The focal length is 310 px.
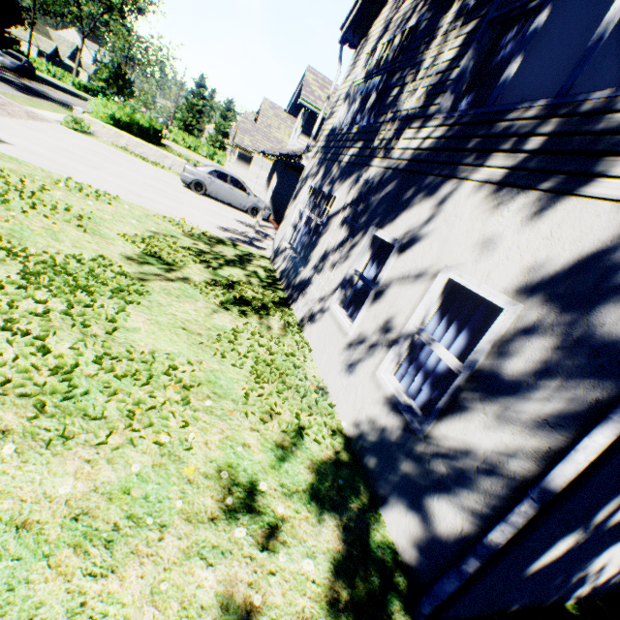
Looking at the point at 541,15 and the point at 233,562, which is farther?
the point at 541,15

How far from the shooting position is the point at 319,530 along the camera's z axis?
9.43ft

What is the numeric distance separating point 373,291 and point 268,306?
9.83ft

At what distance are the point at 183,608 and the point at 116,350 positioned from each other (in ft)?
8.93

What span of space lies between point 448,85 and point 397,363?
411 cm

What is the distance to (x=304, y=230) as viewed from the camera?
9242mm

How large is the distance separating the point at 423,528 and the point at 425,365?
1643 mm

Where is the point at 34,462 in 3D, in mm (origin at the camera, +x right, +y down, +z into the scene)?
(-2080, 1152, 2340)

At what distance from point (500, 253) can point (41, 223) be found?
24.2ft

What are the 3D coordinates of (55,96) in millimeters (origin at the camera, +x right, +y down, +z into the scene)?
(-22802, -19154, 27797)

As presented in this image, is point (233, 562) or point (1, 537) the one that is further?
point (233, 562)

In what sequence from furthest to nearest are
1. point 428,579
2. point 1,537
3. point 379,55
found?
point 379,55 > point 428,579 > point 1,537

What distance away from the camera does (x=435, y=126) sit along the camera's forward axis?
14.9ft

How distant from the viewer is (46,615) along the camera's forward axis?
1.72m

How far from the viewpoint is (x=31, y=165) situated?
27.3 ft

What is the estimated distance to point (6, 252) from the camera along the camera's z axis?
4465 mm

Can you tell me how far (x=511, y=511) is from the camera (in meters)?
2.19

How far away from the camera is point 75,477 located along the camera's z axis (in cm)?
238

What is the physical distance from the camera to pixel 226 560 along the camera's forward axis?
234 cm

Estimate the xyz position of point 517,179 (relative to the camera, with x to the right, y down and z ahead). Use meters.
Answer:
(2.06, -1.29, 3.07)

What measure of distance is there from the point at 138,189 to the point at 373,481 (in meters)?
12.0

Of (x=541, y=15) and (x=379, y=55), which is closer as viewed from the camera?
(x=541, y=15)

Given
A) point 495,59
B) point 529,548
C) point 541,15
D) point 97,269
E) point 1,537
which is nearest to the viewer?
point 1,537
